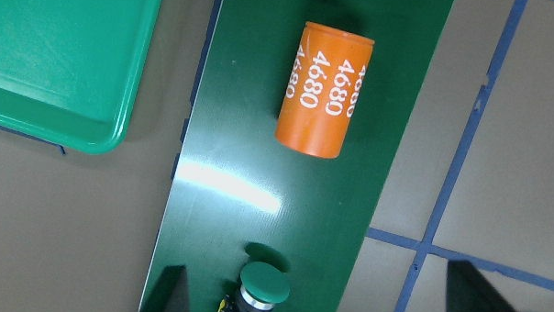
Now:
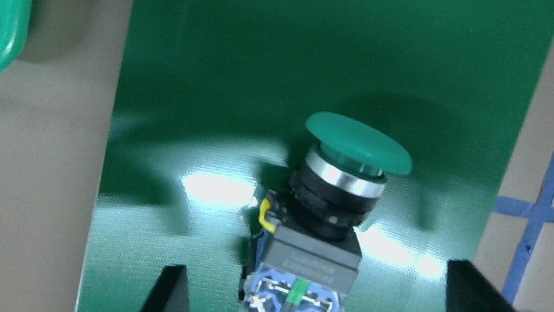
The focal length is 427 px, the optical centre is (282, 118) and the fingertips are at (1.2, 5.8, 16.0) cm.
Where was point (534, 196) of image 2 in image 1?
[420, 237]
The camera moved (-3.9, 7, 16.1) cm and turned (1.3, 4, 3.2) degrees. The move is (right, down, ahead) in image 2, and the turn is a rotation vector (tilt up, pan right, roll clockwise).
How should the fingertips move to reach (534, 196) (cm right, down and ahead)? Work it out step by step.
Same point in image 1: (420, 237)
Lens distortion: small
Without the rotation = (420, 237) rotated by (-1.3, -4, -3.2) degrees = (395, 238)
Shift in x = 395 - 534 = -139 px
Pixels from centre = 395 - 282 = 113 px
Depth = (focal length * move right - pixels from centre * move ahead) / shift = (427 * (-3.9) - 113 * 16.1) / (-139) = (-1665.3 - 1819.3) / (-139) = -3484.6 / (-139) = 25.1 cm
Right of the camera = (x - centre x) * depth / focal length = (534 - 282) * 25.1 / 427 = 14.8 cm
Down from the camera = (y - centre y) * depth / focal length = (196 - 118) * 25.1 / 427 = 4.6 cm
From the fingertips = (right, down, depth) - fingertips = (14.8, 4.6, 25.1) - (1.2, 5.8, 16.0) = (13.6, -1.2, 9.1) cm
Would the fingertips close on that exact spot? no
